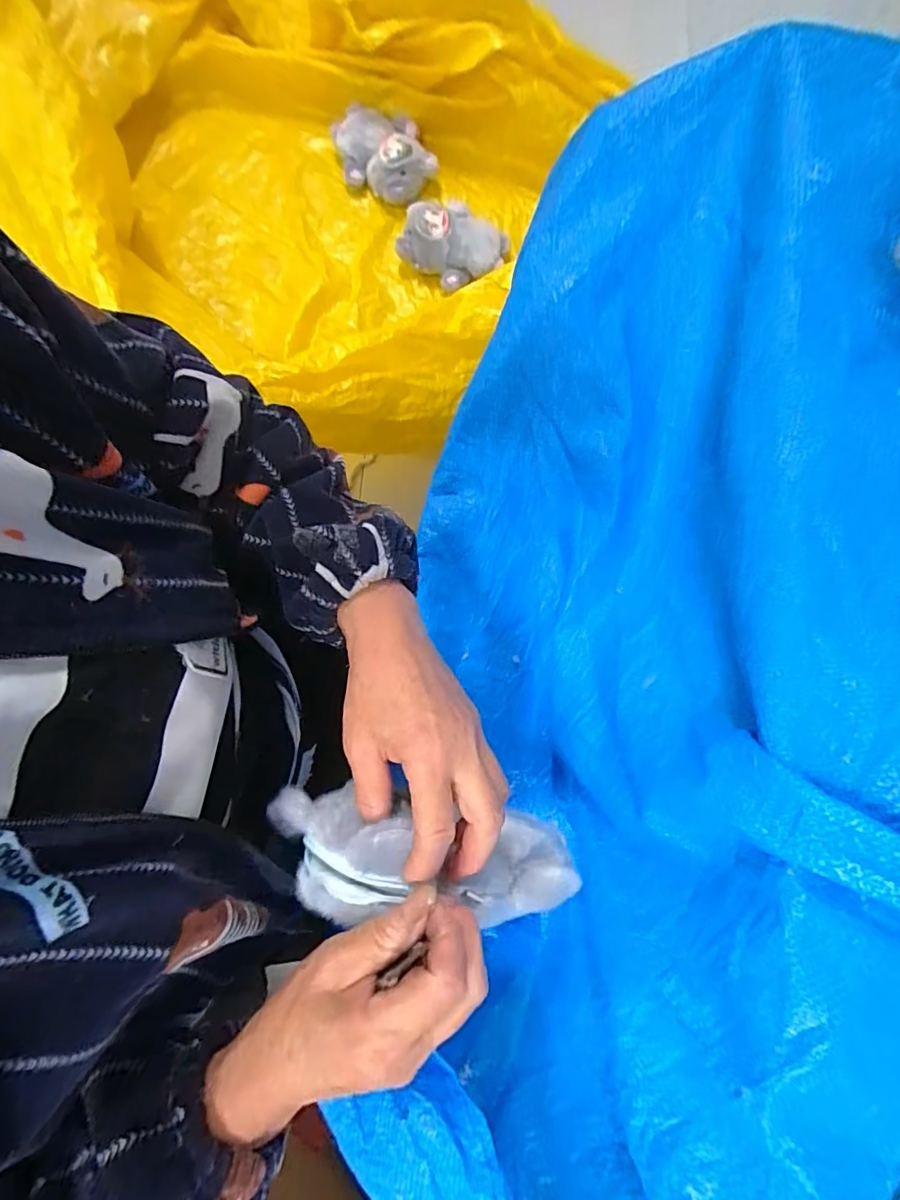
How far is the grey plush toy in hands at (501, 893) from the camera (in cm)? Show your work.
Opposite edges: (296, 870), (578, 874)
Actual span ≈ 16.9 cm
Span in the image = √((578 - 296)² + (874 - 870)²) = 282 px
Focal length ≈ 500 px
Depth = focal length · actual span / span in the image = 500 · 16.9 / 282 = 30.0 cm
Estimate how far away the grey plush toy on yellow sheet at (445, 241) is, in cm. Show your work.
Opposite edges: (407, 207), (499, 267)
Actual span ≈ 20.2 cm
Span in the image = √((499 - 407)² + (267 - 207)²) = 110 px
Depth = focal length · actual span / span in the image = 500 · 20.2 / 110 = 91.8 cm
